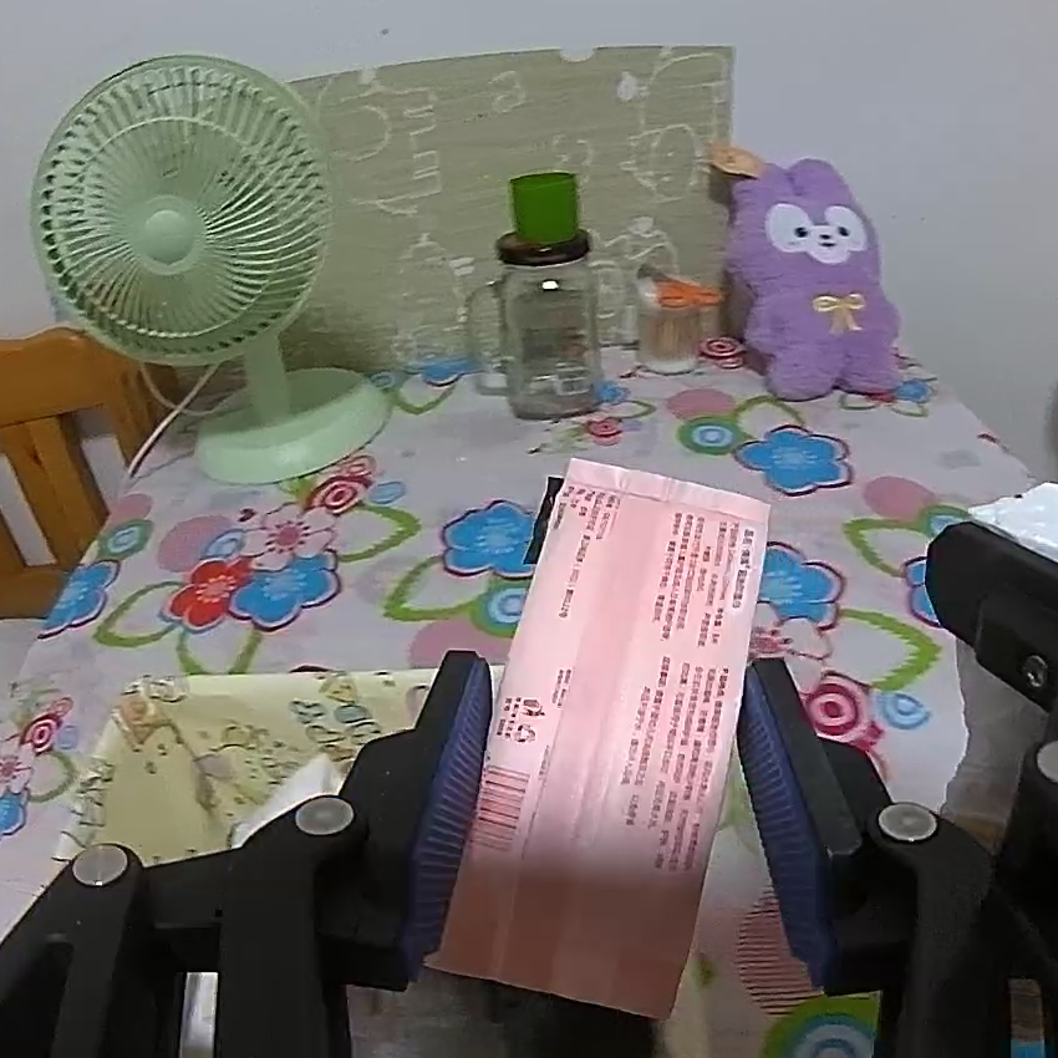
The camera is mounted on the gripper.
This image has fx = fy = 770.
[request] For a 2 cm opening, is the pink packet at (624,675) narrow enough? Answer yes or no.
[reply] No.
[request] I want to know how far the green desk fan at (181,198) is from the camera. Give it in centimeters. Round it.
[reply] Roughly 39 cm.
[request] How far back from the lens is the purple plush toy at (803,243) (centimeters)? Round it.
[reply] Roughly 61 cm.
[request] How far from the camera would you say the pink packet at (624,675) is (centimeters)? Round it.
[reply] Roughly 12 cm.
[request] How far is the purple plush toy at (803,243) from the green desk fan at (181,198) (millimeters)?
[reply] Roughly 478 mm.
